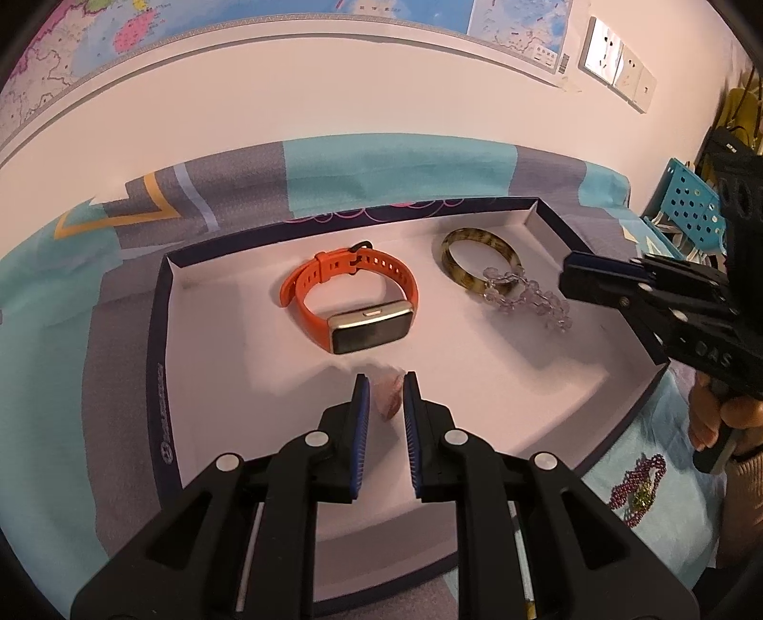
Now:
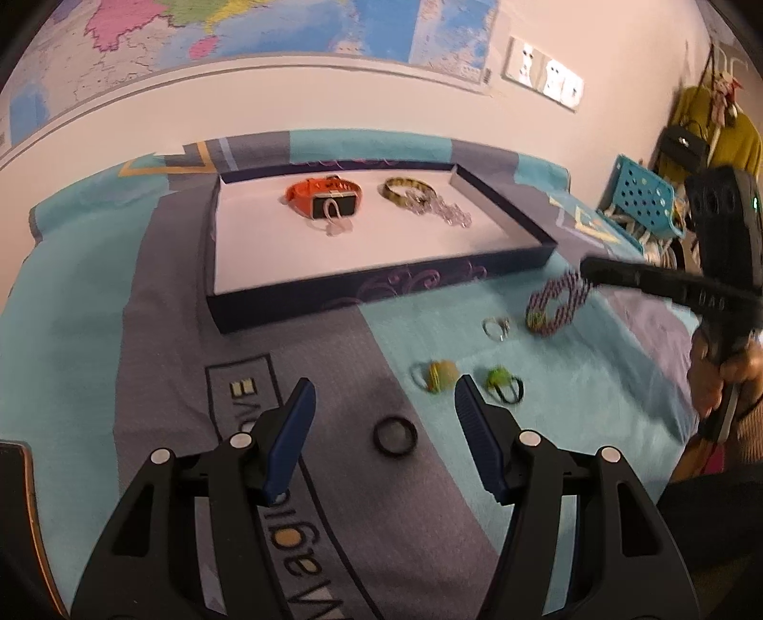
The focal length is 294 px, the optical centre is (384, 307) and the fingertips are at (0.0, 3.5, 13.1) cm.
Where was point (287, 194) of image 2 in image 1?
[285, 286]
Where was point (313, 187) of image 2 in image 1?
[327, 270]
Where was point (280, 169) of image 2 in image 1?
[272, 232]
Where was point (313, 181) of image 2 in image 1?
[327, 259]
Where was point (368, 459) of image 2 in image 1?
out of view
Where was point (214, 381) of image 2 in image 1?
out of view
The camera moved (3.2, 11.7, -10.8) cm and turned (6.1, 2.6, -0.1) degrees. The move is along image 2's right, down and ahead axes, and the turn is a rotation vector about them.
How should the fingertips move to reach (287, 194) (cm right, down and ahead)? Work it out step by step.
In image 1: (285, 286)
Lens distortion: too large to triangulate
Depth ≈ 25.4 cm
Right of the camera ≈ -9.2 cm
Down from the camera ≈ -10.8 cm
From the fingertips = (right, down, depth) − fingertips = (-9.2, -10.8, 25.4) − (0.0, 3.5, 13.1) = (-9.2, -14.3, 12.3) cm
If I closed now, would that point be between the fingertips? no
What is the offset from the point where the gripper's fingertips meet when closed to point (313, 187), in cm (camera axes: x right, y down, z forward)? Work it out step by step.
In image 1: (327, 270)
Lens distortion: too large to triangulate
Depth ≈ 27.4 cm
Right of the camera ≈ -7.2 cm
Down from the camera ≈ -12.2 cm
From the fingertips = (right, down, depth) − fingertips = (-7.2, -12.2, 27.4) − (0.0, 3.5, 13.1) = (-7.2, -15.7, 14.3) cm
If I closed now, would that point be between the fingertips? no
